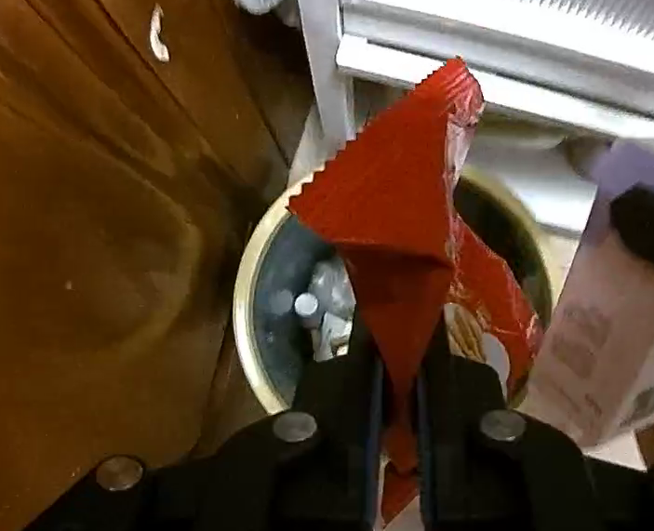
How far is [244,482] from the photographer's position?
0.240ft

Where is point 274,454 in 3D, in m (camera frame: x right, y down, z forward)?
(-0.008, 0.027, 0.080)

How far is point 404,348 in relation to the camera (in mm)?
106

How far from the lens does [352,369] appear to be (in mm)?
104

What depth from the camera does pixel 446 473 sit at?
0.259 feet

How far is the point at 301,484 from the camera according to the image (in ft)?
0.26

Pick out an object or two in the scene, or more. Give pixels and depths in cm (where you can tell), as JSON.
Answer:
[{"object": "waste bin", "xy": [256, 266]}, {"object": "snack wrapper", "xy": [419, 245], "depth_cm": 10.2}]

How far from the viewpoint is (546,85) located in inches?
10.73

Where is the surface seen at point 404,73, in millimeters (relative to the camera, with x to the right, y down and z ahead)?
(39, -98, 282)

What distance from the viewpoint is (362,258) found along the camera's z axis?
0.11m

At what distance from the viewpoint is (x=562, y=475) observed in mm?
70
